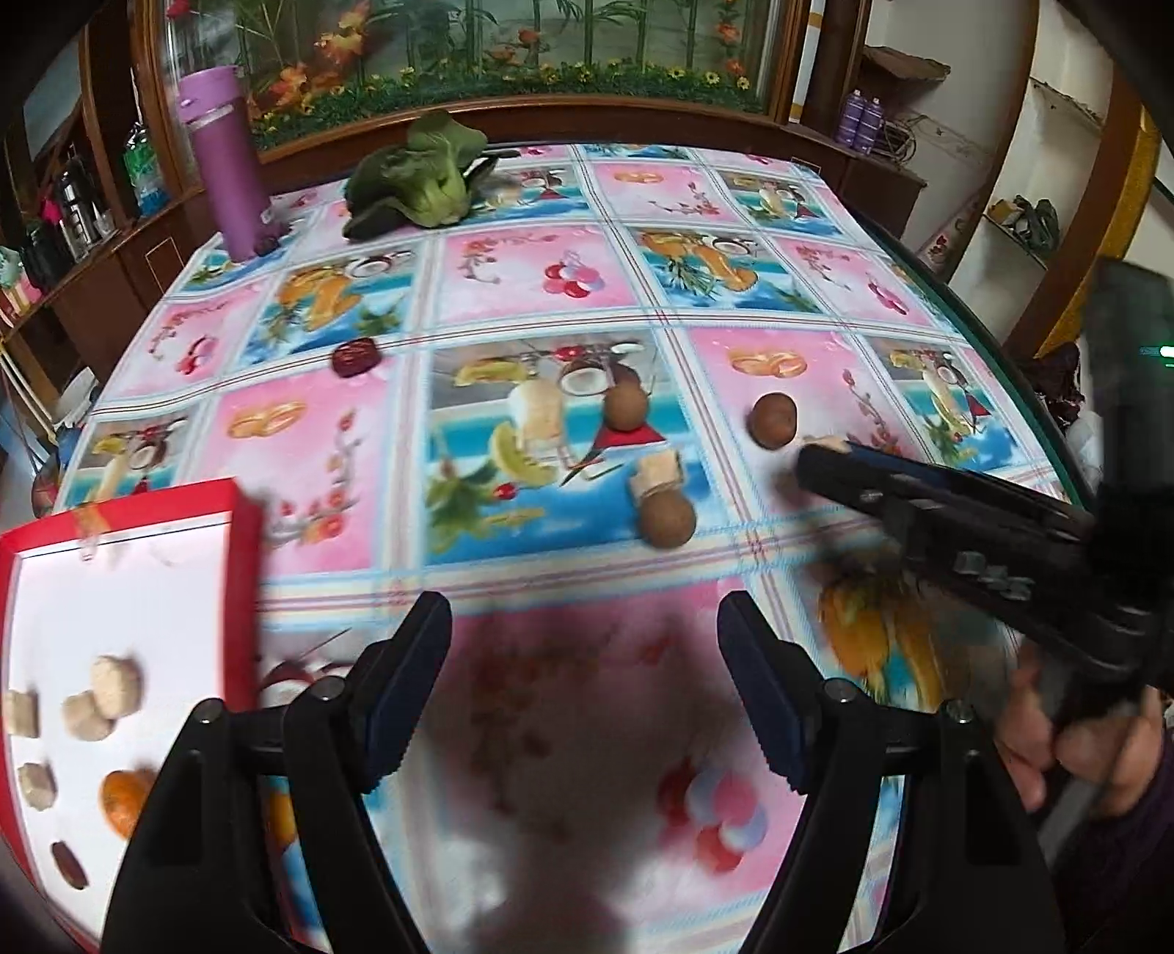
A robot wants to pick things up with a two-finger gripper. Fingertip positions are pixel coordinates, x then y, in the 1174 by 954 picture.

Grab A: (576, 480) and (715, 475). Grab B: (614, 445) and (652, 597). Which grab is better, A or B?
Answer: A

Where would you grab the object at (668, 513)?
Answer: [[607, 522], [706, 501]]

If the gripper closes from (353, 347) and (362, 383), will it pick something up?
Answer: Yes

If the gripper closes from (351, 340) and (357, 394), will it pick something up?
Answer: Yes

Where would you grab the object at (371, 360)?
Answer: [[322, 371], [397, 357]]

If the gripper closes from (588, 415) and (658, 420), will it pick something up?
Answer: Yes

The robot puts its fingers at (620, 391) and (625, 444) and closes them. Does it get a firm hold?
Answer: Yes

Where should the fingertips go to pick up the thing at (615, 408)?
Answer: [[621, 380], [629, 459]]

